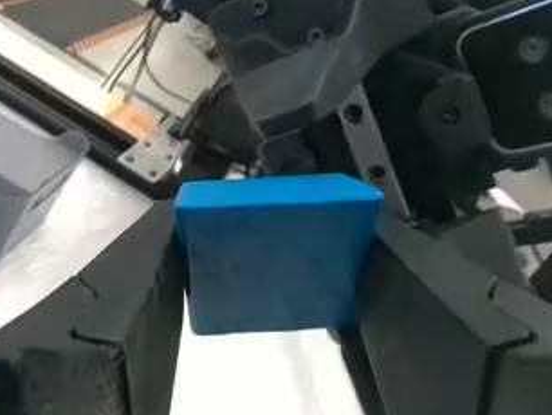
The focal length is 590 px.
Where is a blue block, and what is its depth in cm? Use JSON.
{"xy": [273, 231], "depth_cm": 8.7}
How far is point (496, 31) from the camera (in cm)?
17.8
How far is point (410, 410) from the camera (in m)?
0.079
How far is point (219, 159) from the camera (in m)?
0.641
